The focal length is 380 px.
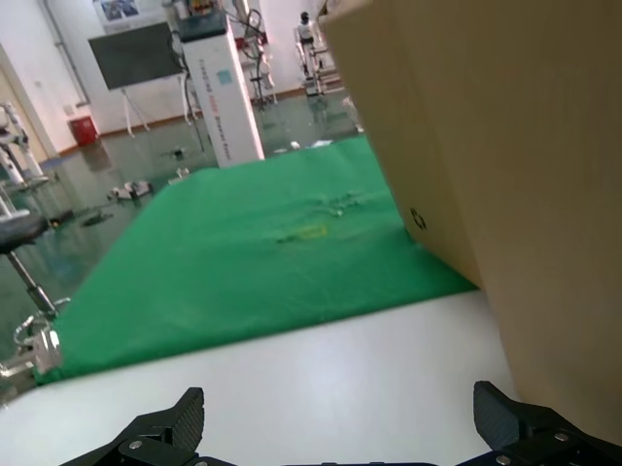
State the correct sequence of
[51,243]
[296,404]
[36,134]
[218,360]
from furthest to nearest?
[36,134] > [51,243] > [218,360] > [296,404]

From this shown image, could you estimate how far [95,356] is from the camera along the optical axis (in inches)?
13.23

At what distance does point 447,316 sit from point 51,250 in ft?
9.58

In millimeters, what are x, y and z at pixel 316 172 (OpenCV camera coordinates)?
(14, -107, 693)

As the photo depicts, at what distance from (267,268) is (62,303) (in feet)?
5.22

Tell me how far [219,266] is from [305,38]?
5.58m

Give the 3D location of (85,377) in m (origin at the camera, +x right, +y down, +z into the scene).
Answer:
(-0.194, 0.127, 0.328)

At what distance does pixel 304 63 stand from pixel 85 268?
4.25 metres

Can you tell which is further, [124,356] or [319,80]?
[319,80]

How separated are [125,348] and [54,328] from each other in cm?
11.0

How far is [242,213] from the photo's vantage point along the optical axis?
1.907ft

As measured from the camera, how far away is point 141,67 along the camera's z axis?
538.6 cm

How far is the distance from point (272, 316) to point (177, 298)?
4.64 inches

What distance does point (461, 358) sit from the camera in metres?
0.27

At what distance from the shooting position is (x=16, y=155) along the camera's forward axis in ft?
14.49

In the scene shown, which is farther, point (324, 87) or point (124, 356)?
point (324, 87)

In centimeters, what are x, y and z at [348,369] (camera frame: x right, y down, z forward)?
(2.9, 10.1, 27.7)

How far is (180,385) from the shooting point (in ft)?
0.96

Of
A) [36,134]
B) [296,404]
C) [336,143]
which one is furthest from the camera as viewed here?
[36,134]

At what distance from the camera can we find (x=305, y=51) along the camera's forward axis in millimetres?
5386

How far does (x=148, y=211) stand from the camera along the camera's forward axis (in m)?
0.67

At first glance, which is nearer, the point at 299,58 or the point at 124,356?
the point at 124,356

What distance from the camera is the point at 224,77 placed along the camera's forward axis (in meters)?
2.14
